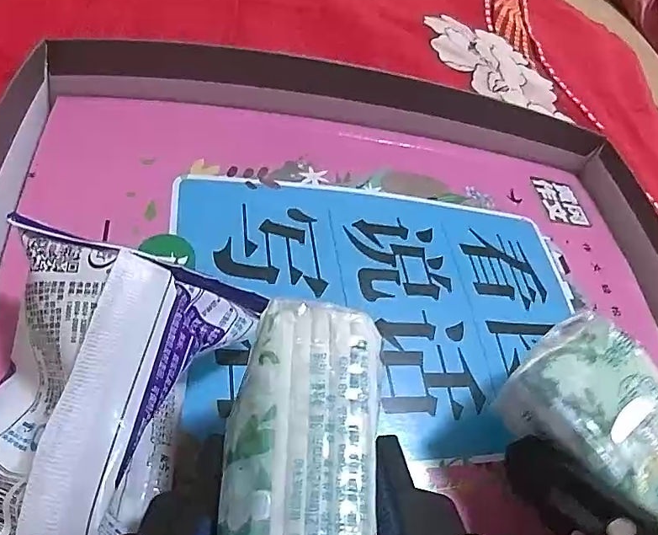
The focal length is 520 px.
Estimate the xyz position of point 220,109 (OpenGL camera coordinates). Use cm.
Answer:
(-4.7, 7.0, -21.9)

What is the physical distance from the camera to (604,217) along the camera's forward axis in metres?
0.266

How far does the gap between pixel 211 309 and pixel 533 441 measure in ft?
0.315

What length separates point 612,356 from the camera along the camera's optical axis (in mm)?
137

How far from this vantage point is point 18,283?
141mm

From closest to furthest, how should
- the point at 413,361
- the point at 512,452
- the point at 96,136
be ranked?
the point at 512,452 < the point at 413,361 < the point at 96,136

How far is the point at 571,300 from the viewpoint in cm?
21.6

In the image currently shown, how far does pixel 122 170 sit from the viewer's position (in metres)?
0.184

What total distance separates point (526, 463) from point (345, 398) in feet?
0.250

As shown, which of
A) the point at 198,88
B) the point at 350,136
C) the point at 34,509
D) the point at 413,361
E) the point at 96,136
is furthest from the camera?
the point at 350,136

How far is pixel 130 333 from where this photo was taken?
104mm

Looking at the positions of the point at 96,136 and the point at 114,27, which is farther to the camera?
the point at 114,27

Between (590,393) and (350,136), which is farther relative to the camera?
(350,136)

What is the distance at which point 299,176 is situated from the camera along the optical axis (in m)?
0.209

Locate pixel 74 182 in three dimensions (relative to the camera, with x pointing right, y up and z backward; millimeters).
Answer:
(-93, 33, -173)

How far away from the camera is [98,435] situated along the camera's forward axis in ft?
0.295

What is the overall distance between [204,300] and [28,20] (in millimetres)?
211

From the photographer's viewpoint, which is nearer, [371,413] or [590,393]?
[371,413]

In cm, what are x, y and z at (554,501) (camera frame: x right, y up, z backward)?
(6.0, -6.0, -11.8)

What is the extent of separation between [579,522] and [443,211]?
0.144 metres

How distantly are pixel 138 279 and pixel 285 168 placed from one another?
0.370 ft

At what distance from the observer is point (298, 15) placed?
0.285 meters

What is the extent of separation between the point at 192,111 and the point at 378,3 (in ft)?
0.610
